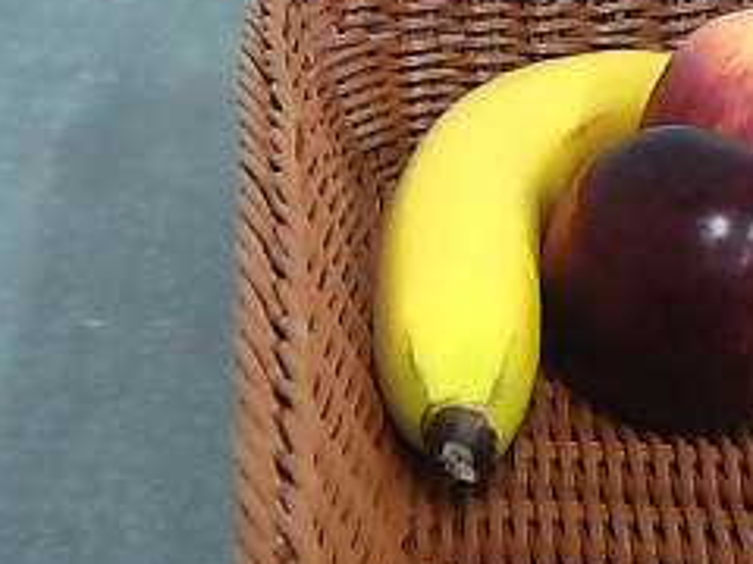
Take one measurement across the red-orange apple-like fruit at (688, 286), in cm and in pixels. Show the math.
True span ≈ 6.7 cm
Opposite edges: (688, 126), (688, 430)
Apparent span = 430 - 126 = 304 px
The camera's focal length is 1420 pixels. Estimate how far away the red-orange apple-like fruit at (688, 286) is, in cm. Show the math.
Depth = focal length * true span / apparent span = 1420 * 6.7 / 304 = 31.3 cm
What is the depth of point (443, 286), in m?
0.302
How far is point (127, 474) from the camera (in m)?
0.321
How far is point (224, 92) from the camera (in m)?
0.496
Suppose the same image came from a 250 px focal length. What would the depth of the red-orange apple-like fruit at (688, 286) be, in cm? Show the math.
Depth = focal length * true span / apparent span = 250 * 6.7 / 304 = 5.5 cm
